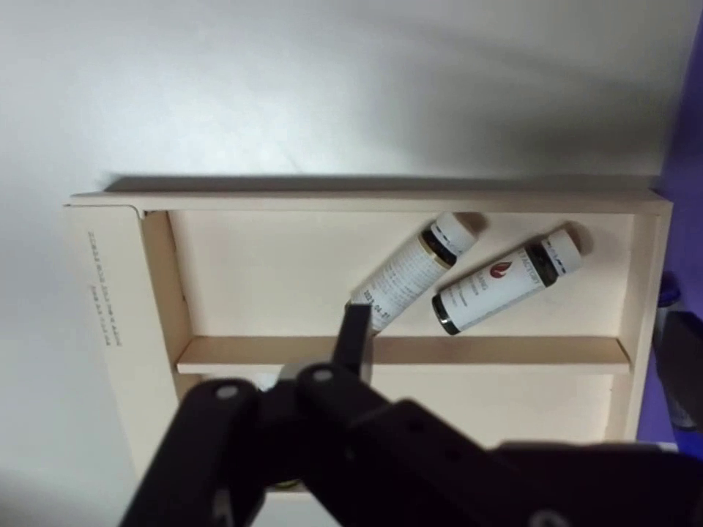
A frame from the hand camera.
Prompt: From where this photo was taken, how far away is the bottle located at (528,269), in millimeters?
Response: 267

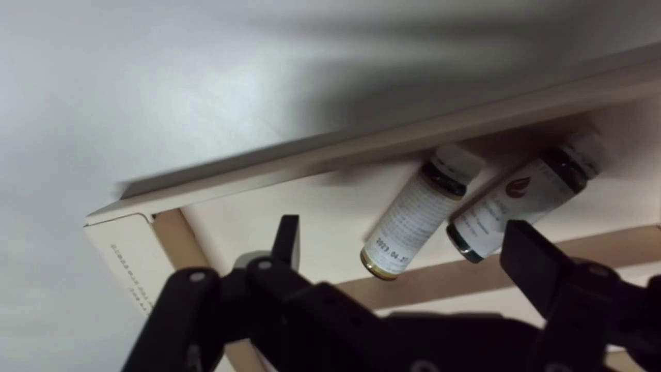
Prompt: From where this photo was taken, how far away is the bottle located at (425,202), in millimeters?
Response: 178

